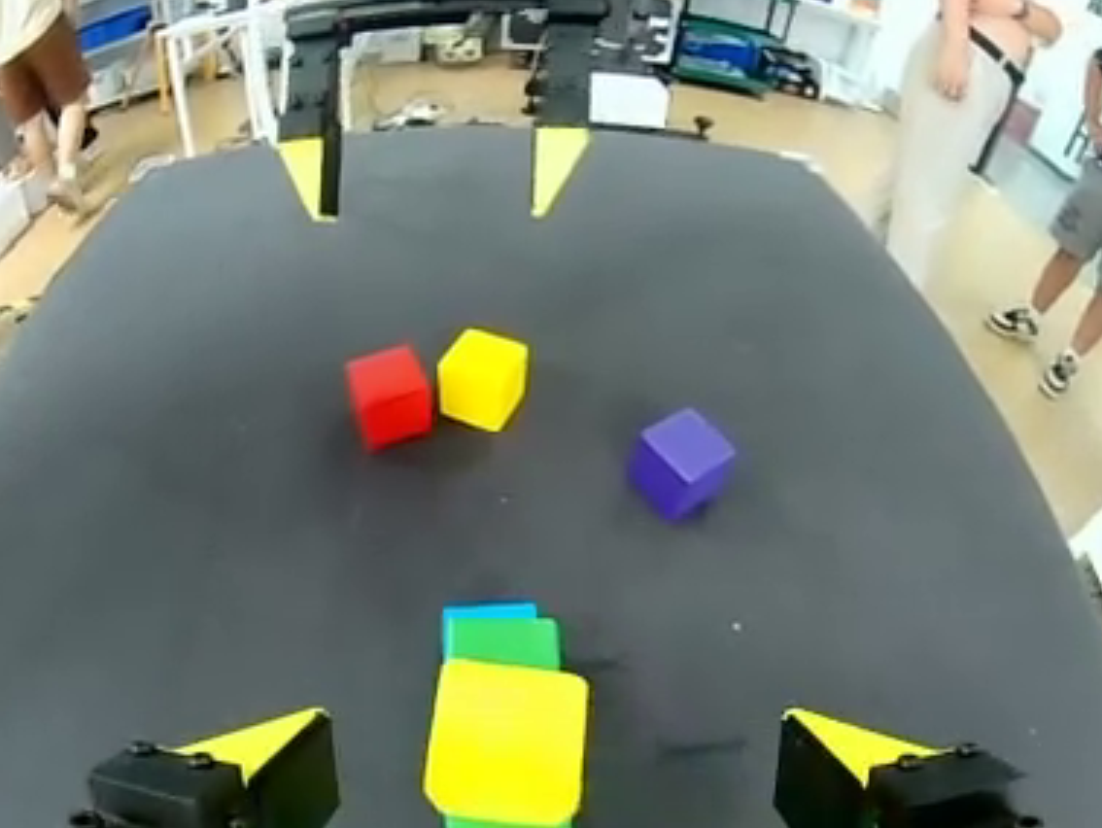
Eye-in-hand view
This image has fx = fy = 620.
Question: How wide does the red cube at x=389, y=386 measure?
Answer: about 3.4 cm

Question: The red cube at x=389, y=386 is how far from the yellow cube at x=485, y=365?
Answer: about 4.3 cm

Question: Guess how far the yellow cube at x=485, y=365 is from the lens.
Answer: about 26.3 cm

